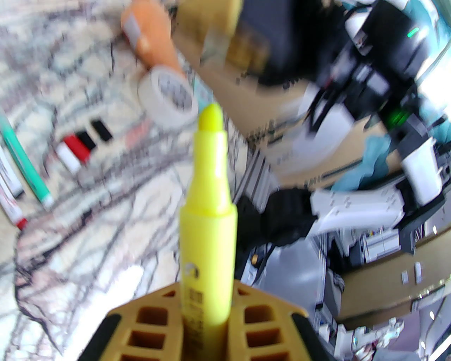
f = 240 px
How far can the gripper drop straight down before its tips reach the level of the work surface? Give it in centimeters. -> about 17.5 cm
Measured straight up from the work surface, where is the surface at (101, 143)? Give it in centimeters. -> about 0.0 cm
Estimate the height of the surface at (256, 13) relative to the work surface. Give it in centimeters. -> about 24.2 cm
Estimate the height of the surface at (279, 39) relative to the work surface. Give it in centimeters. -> about 24.3 cm
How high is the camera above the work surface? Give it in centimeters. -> about 24.9 cm
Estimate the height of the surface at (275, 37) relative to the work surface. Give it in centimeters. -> about 24.2 cm
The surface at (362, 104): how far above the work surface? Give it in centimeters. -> about 27.8 cm
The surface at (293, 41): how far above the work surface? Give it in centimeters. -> about 25.0 cm
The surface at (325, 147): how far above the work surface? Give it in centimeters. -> about 17.5 cm
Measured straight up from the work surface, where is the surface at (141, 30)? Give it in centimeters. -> about 5.3 cm
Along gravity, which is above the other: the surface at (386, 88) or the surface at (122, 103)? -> the surface at (386, 88)
